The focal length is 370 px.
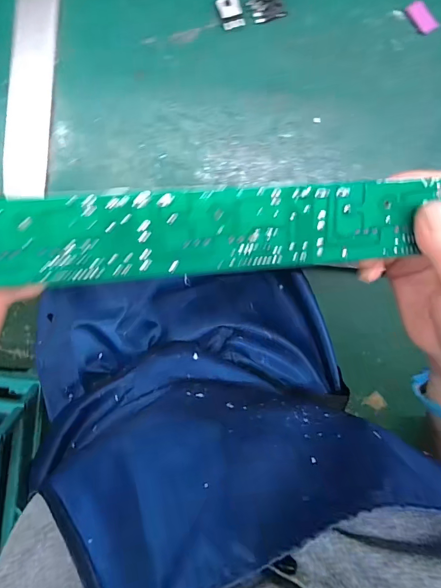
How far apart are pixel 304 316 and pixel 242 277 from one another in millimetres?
100

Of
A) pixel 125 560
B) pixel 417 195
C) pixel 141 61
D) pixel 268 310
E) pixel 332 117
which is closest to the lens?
pixel 125 560

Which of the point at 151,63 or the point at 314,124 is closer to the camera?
the point at 151,63

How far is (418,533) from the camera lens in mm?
236

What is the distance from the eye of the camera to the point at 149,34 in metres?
0.261

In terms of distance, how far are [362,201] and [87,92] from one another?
217mm

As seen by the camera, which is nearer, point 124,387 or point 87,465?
point 87,465

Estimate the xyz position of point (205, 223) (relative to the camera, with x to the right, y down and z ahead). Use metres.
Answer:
(-0.008, -0.037, 0.188)

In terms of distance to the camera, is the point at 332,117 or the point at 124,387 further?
the point at 124,387

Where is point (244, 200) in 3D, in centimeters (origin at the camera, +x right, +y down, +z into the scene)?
(1.2, -4.9, 18.8)

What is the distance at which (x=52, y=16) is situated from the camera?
0.795 feet

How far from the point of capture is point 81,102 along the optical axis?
0.262 meters

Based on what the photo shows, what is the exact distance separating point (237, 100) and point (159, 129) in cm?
6.7

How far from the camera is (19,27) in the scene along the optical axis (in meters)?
0.237

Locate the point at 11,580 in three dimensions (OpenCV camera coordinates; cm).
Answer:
(-11.4, 15.0, 21.5)

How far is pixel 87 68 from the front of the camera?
0.257 m

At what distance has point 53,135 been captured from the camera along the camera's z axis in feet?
0.859

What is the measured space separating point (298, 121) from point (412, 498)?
0.249 meters

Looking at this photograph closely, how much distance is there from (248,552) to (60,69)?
0.318 m

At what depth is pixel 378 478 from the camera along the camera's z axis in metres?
0.210

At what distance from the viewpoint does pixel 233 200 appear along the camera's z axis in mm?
187

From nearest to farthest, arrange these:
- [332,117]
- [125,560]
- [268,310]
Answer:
[125,560] < [332,117] < [268,310]

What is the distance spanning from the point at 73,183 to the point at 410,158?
0.275 metres
